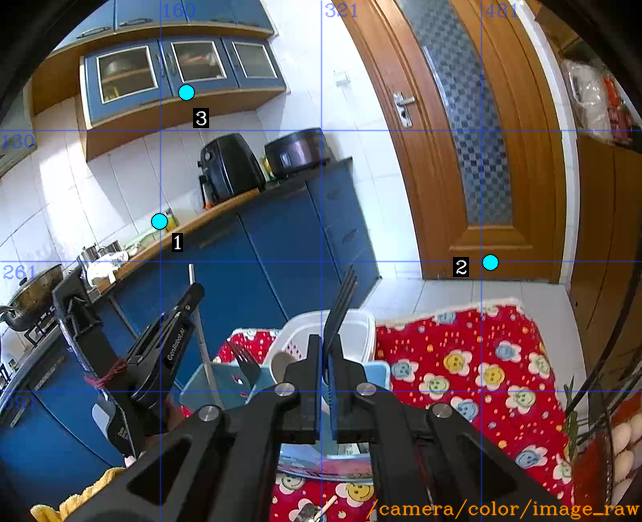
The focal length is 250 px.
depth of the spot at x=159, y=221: 91.6 cm.
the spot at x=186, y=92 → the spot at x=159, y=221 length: 58.7 cm.
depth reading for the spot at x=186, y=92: 67.4 cm.
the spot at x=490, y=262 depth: 108.5 cm.
